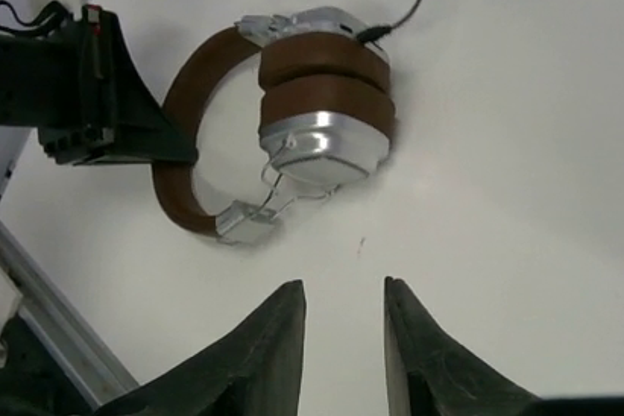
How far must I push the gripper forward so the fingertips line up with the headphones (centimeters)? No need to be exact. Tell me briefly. Still 18 cm.
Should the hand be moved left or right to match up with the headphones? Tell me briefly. From what I can see, left.
